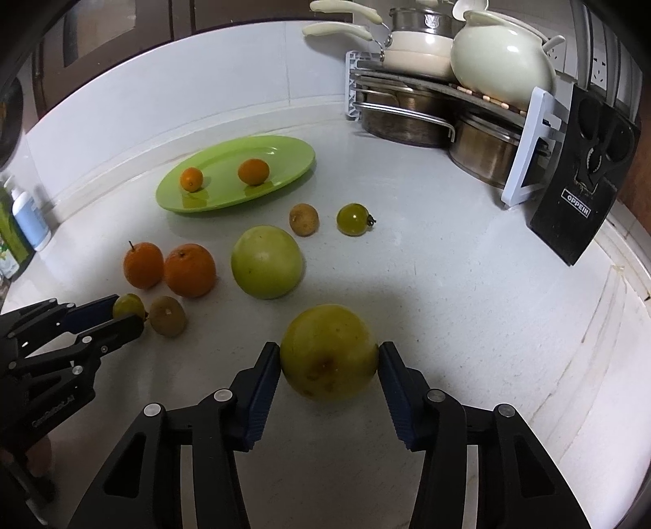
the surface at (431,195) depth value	26.6 cm
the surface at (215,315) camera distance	16.5 cm
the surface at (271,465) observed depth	10.4 cm
